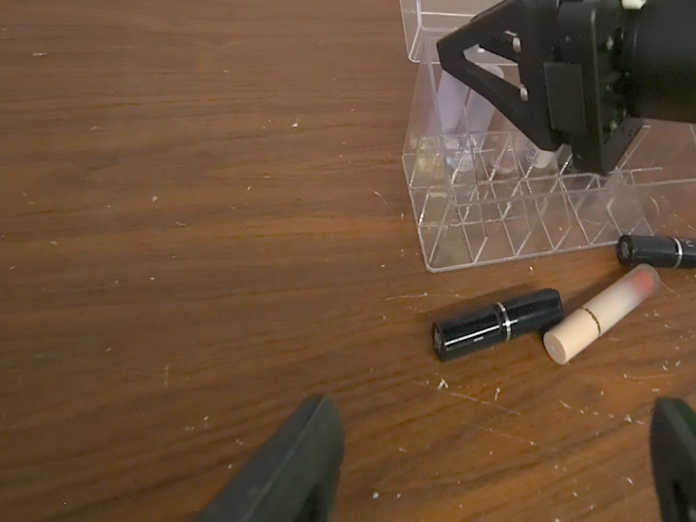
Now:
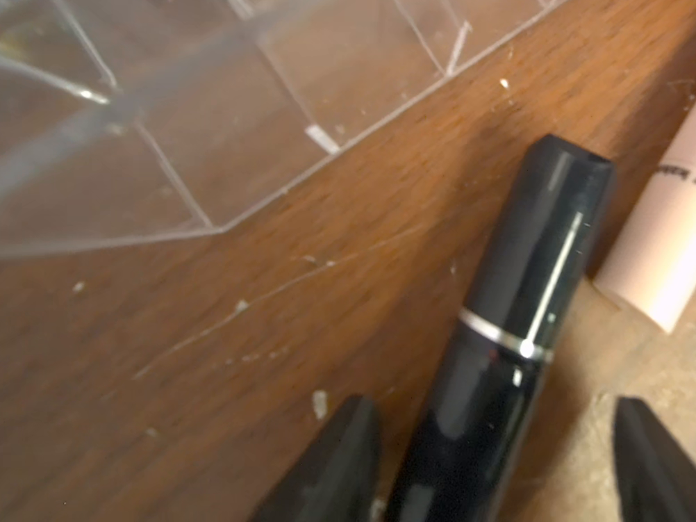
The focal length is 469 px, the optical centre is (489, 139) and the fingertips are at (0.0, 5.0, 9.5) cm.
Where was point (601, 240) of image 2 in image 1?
[553, 321]
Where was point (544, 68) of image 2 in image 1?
[546, 269]
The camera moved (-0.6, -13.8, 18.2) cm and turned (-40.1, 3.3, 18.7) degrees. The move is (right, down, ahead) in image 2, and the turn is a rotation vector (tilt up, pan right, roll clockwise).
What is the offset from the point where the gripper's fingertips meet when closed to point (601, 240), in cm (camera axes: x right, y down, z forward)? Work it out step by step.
In image 1: (553, 321)
Lens distortion: small, but non-square pixels can throw off triangulation
Estimated depth ≈ 11.5 cm
Right of the camera ≈ 2.7 cm
Down from the camera ≈ 2.3 cm
From the fingertips = (right, down, depth) - fingertips = (2.7, 2.3, 11.5) - (0.0, 5.0, 9.5) = (2.7, -2.7, 2.0) cm
Would closing now pinch that exact spot? no
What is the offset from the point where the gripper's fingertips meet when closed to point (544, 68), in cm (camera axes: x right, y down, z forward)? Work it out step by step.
In image 1: (546, 269)
Lens distortion: small, but non-square pixels can throw off triangulation
Estimated depth ≈ 11.8 cm
Right of the camera = (x - centre x) * depth / focal length = (544 - 489) * 11.8 / 469 = 1.4 cm
Down from the camera = (y - centre y) * depth / focal length = (68 - 139) * 11.8 / 469 = -1.8 cm
From the fingertips = (right, down, depth) - fingertips = (1.4, -1.8, 11.8) - (0.0, 5.0, 9.5) = (1.4, -6.8, 2.3) cm
Would closing now pinch that exact spot? no
